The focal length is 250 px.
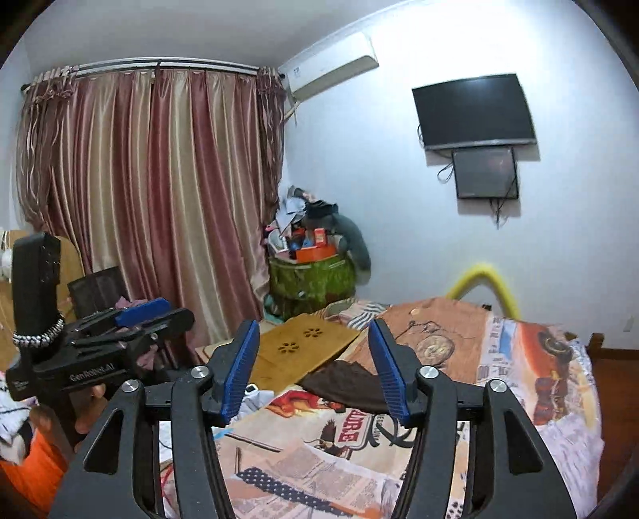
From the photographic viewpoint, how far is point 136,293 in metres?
1.371

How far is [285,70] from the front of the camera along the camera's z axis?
1817 mm

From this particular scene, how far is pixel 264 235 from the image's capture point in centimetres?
203.8

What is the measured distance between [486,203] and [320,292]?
1.245 m

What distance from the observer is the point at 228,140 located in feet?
5.780

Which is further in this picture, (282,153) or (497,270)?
(282,153)

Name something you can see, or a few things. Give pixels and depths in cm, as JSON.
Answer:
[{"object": "green hamper", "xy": [311, 279], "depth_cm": 171.4}, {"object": "striped curtain", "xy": [159, 192], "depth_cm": 142.7}]

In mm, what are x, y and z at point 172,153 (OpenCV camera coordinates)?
(-1006, -806, 1441)

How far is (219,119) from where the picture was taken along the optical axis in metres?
1.679

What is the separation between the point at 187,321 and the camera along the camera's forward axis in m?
0.159

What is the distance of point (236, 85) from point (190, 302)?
1925mm

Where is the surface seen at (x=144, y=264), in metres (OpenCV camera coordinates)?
(-1.137, -0.010, 1.393)

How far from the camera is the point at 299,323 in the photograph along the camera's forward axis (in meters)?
1.074

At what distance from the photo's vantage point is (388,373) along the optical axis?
0.081m

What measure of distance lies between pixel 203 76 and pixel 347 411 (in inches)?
95.64

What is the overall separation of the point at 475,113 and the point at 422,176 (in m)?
0.563

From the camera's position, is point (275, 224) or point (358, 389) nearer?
point (358, 389)

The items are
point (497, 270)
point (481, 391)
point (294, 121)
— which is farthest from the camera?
point (294, 121)
